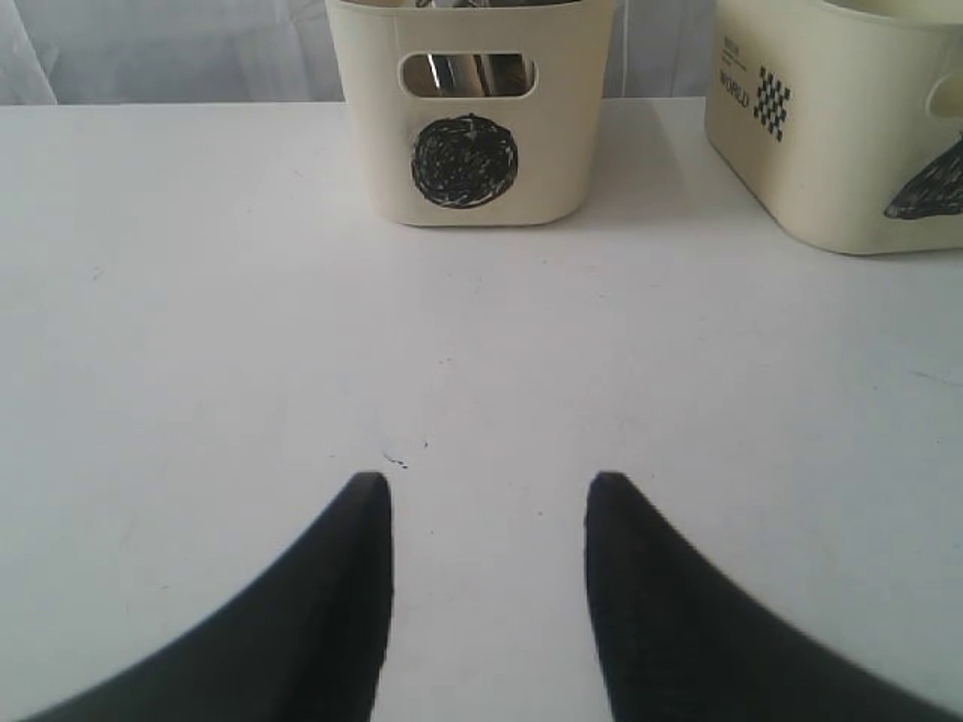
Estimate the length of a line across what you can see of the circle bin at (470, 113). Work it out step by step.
Physical span ≈ 15.5 cm
Opposite edges: (351, 113), (599, 113)
Apparent span = 599 - 351 = 248 px
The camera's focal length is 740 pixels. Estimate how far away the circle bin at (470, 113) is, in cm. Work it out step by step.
Distance = focal length * physical span / apparent span = 740 * 15.5 / 248 = 46.2 cm
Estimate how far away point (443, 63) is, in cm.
44.2
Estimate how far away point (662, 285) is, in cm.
44.4
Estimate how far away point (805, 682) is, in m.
0.065
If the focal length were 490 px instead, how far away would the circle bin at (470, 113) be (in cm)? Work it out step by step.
Distance = focal length * physical span / apparent span = 490 * 15.5 / 248 = 30.6 cm
